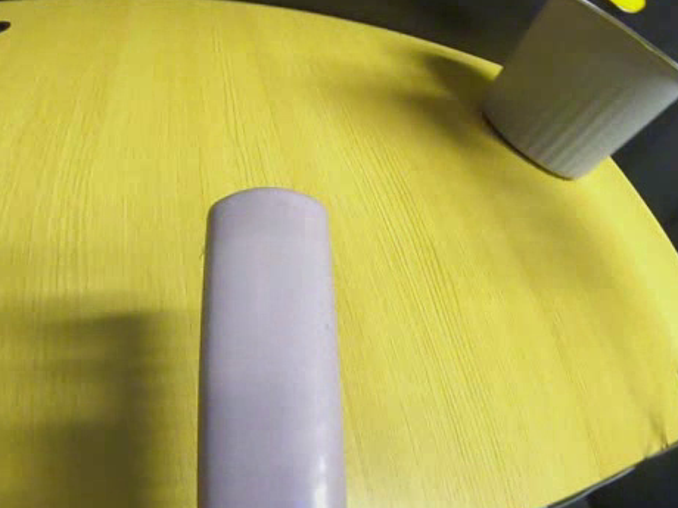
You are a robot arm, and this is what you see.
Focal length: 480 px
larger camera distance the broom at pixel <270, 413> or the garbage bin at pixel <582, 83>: the garbage bin
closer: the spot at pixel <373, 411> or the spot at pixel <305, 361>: the spot at pixel <305, 361>
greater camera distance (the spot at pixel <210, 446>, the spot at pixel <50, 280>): the spot at pixel <50, 280>
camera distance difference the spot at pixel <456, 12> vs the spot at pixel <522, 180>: 123 mm
